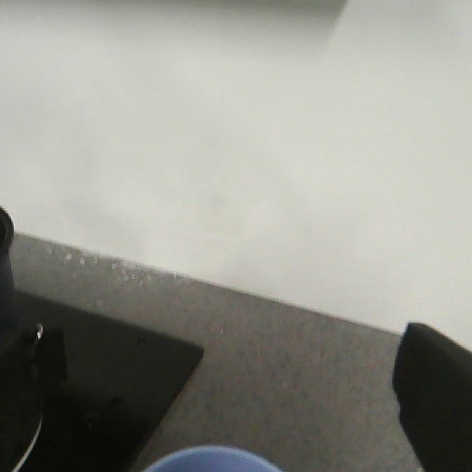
What's the remaining forward stroke to the light-blue cup? -> 2.8 in
How much higher or lower than the tool line is the light-blue cup, as seen by the wrist camera? -> 4.0 in down
lateral offset of the light-blue cup from the gripper fingers? -> 0.1 in left
